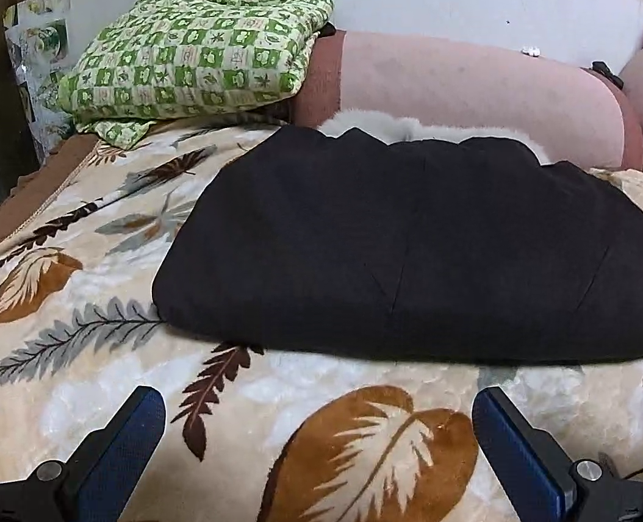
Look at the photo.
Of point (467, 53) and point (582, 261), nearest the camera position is point (582, 261).
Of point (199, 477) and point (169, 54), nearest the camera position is point (199, 477).
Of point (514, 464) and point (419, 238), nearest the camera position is point (514, 464).
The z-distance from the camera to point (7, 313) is 28.4 centimeters.
